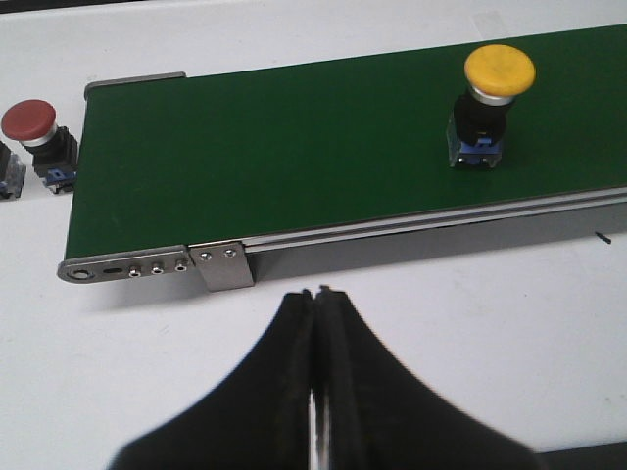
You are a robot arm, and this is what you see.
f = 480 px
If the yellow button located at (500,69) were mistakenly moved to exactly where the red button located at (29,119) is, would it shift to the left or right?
left
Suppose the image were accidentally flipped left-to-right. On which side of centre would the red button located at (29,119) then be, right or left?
right
